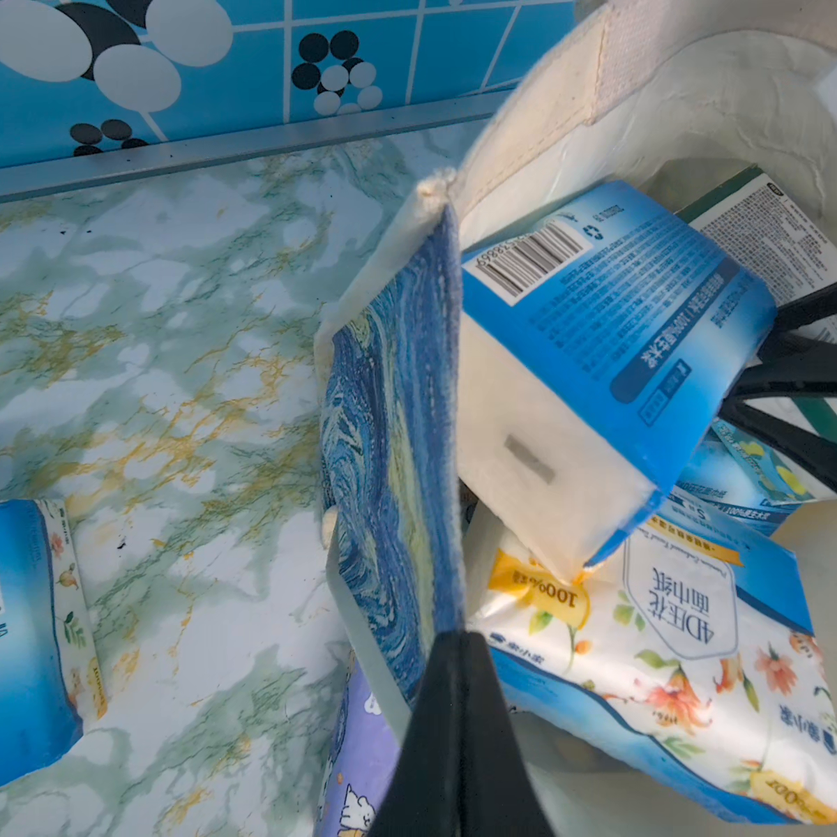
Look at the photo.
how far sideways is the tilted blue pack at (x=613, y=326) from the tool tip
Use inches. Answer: 2.1 in right, approximately.
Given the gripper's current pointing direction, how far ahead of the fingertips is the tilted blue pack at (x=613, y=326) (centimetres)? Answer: About 8.1 cm.
